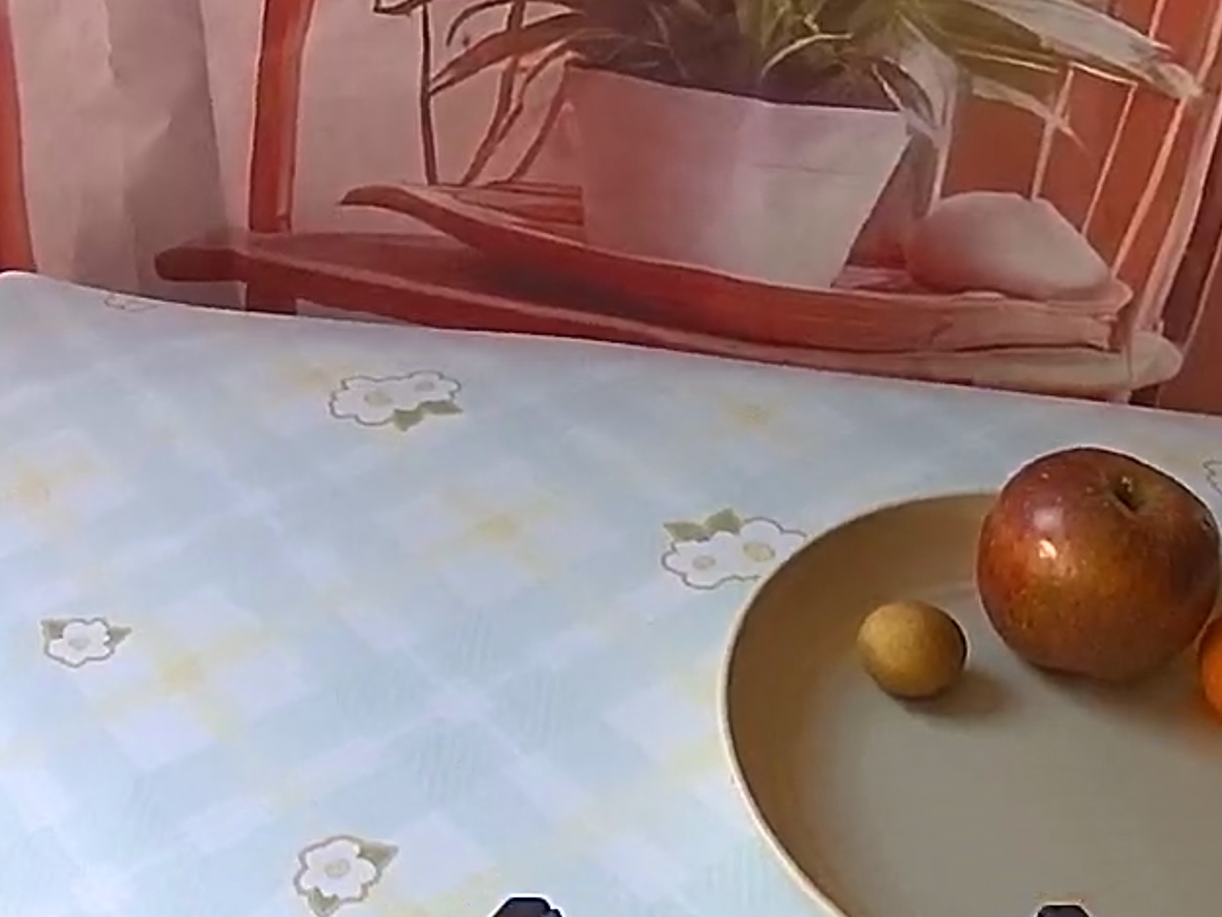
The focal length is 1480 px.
[request] Moving the red apple which way, left or right, would make it less off-centre in the picture?
[reply] left
[request] Gust hitting the red apple on its outward-facing side: would it move left or right in the photo?
[reply] left
